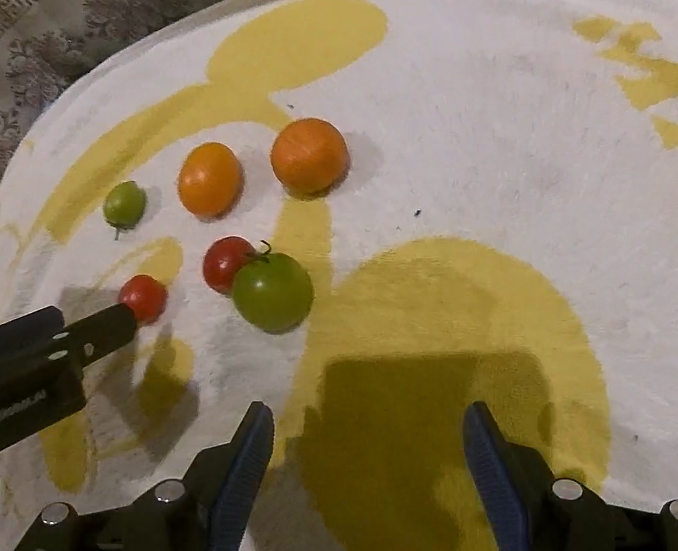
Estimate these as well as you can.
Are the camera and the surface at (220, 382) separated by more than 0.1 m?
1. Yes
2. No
1.
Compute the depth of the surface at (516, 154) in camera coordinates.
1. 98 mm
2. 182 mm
2.
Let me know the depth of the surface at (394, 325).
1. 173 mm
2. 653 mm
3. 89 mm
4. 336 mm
1.
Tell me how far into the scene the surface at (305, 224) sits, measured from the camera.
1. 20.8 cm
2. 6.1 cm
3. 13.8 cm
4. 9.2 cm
1.
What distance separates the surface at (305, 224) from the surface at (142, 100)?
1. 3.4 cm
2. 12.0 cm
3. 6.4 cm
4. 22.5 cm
4.
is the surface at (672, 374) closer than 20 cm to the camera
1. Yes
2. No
1.
